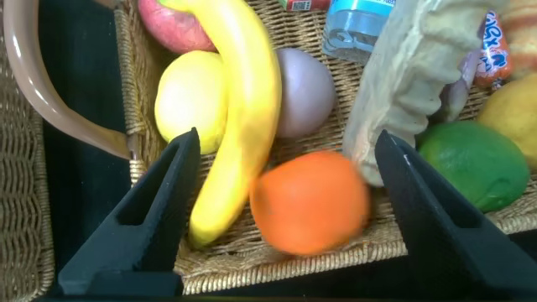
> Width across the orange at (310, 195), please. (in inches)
2.9 inches or so.
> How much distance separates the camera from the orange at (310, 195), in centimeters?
Close to 16.5 centimeters.
